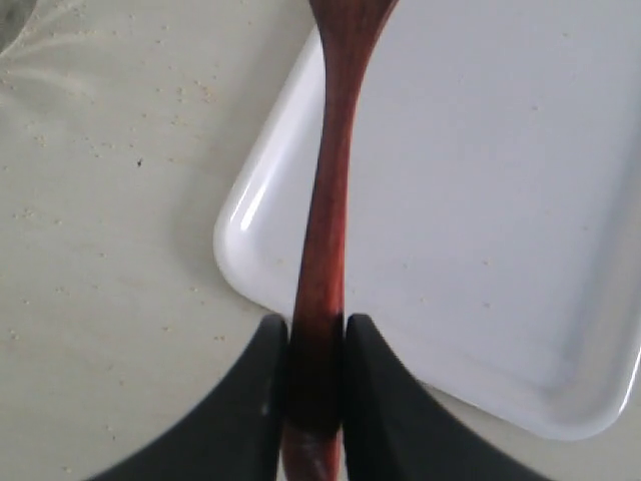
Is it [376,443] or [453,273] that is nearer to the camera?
[376,443]

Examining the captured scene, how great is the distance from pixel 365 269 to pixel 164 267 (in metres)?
0.099

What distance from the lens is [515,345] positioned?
229mm

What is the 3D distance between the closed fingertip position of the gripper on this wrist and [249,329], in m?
0.122

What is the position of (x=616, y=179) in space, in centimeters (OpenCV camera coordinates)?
(14.7, -2.0, 24.6)

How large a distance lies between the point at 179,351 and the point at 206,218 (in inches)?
2.57

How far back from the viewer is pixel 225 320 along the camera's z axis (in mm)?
238

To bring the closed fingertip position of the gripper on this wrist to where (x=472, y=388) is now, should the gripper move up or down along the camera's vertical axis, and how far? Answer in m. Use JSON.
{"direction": "down", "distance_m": 0.043}

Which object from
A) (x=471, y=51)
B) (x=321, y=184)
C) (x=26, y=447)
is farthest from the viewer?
(x=471, y=51)

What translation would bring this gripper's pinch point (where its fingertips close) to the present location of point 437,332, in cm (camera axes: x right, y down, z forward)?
(5.6, 2.1, 11.2)

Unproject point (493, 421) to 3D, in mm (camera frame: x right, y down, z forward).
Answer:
(78, 90, 221)

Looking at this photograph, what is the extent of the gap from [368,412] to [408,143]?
193 millimetres

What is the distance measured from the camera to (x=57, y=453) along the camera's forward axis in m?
0.226

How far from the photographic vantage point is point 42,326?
9.49 inches

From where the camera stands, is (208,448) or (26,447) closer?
(208,448)

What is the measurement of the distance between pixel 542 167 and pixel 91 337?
236 millimetres

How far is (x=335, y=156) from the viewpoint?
11.3 centimetres

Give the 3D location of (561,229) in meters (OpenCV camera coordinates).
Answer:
(0.118, 0.005, 0.241)

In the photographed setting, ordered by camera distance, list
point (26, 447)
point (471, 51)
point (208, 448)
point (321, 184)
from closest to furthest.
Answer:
point (208, 448) < point (321, 184) < point (26, 447) < point (471, 51)

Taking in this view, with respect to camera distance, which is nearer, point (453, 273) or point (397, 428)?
point (397, 428)

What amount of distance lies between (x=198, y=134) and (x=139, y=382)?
126 mm

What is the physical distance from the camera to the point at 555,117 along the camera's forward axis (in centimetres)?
25.5

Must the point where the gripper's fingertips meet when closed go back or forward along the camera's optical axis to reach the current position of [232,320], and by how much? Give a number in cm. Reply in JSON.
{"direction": "forward", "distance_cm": 11.7}

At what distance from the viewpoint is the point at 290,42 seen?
27.4 centimetres

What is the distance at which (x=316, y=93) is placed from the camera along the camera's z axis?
10.29 inches

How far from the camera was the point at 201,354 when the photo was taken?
23.4 centimetres

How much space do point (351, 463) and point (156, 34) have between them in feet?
0.834
